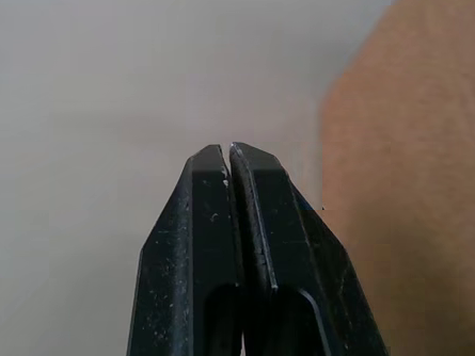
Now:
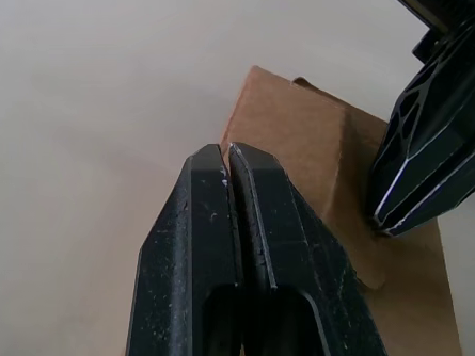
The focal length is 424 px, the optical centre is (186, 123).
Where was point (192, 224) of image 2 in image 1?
on the gripper
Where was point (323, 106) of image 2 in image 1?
moved
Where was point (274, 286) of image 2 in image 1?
on the gripper
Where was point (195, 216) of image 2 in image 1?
on the gripper
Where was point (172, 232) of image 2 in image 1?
on the gripper
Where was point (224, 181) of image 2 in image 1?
on the gripper
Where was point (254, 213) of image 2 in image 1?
on the gripper
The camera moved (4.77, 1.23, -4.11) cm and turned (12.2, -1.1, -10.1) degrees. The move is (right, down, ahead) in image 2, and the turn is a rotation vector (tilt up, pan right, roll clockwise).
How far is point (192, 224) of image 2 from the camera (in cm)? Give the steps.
Match in image 1: it moves with the camera, so can't triangulate
Depth by eye ≈ 6.4 cm
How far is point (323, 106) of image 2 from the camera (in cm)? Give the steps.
Match in image 1: it moved, so can't triangulate
Depth by eye ≈ 12.9 cm
